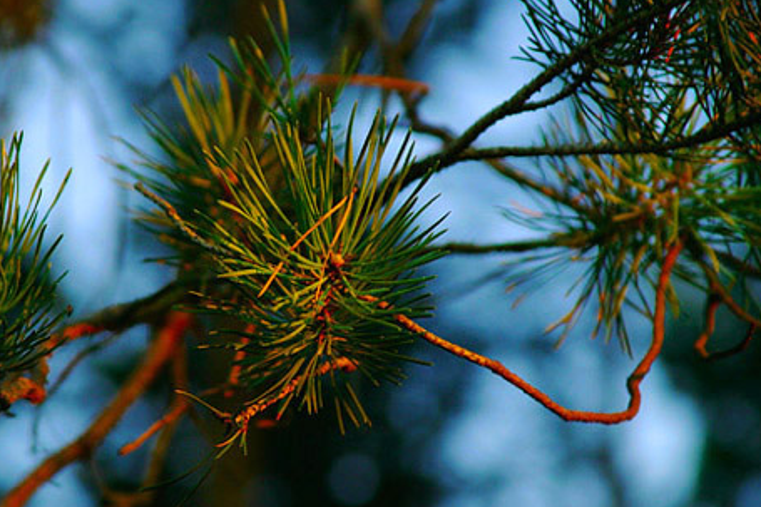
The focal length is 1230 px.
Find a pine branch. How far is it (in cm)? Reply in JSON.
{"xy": [546, 397], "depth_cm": 39.0}
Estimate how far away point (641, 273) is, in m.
0.56
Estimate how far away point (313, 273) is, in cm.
38.8
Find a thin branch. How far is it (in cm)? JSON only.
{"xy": [564, 67], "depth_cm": 38.0}
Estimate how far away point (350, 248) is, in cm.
38.9
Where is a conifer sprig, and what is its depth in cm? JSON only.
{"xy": [293, 233], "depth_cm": 40.5}
